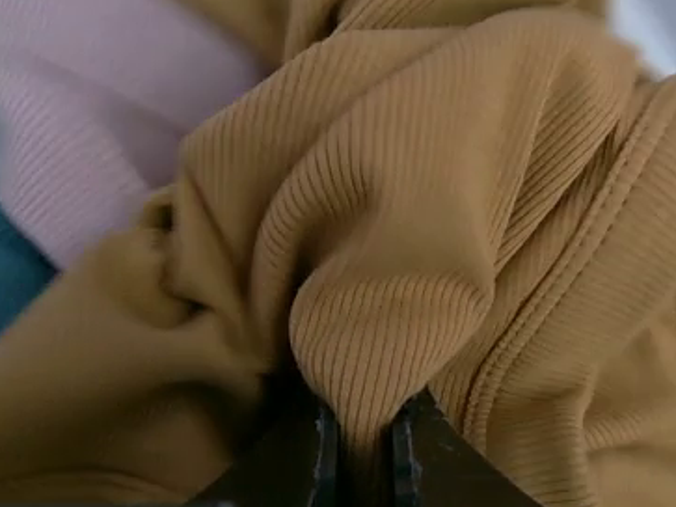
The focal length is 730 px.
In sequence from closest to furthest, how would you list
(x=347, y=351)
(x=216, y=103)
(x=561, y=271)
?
(x=347, y=351), (x=561, y=271), (x=216, y=103)

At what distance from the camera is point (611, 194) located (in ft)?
0.395

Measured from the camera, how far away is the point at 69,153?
13.9 cm

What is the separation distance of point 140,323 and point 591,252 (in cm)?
7.4

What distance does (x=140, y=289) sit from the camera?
104mm

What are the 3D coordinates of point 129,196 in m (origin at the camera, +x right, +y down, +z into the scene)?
(-0.039, -0.011, 0.141)

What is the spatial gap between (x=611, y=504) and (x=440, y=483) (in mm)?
76

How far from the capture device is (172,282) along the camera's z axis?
4.13 inches

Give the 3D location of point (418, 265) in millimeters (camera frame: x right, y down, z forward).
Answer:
(11, 2, 101)

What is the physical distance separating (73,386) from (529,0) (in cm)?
10.8

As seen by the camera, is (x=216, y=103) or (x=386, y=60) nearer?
(x=386, y=60)

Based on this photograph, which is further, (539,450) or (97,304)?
(539,450)

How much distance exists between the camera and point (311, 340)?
0.100 m

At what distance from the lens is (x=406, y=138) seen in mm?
100

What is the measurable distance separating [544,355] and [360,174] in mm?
50

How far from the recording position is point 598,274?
0.401 ft

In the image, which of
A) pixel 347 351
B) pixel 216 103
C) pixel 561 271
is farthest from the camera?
pixel 216 103

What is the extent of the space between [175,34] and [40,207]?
0.046 meters

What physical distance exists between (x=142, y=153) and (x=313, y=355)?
6.9 cm

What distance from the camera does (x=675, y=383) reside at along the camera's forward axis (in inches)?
5.96

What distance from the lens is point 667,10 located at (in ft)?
1.096

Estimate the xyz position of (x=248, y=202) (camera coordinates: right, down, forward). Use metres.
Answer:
(-0.013, -0.007, 0.108)

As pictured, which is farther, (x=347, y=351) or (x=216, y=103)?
(x=216, y=103)
